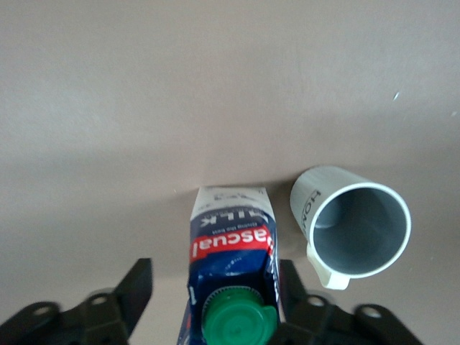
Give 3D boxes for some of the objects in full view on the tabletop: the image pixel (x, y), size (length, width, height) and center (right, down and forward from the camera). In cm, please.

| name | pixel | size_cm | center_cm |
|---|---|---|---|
| white mug | [353, 226] | [9.2, 8.2, 9.7] | [10.6, 4.3, 27.0] |

